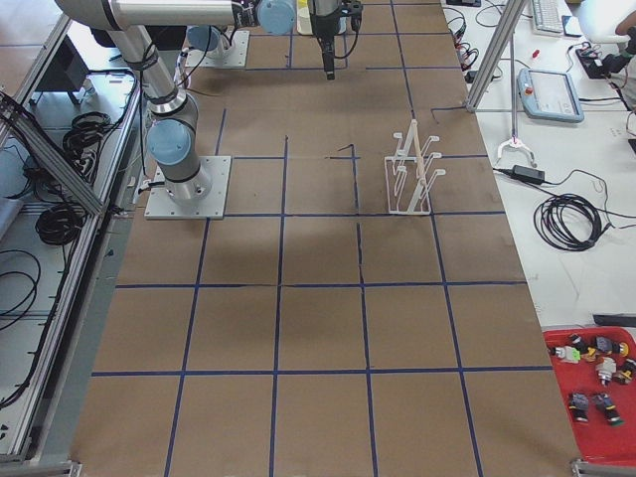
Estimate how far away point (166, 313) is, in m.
1.026
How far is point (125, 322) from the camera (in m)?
1.014
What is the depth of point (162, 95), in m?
1.022
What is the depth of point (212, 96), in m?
1.455
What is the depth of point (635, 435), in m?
0.924
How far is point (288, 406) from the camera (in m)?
0.907
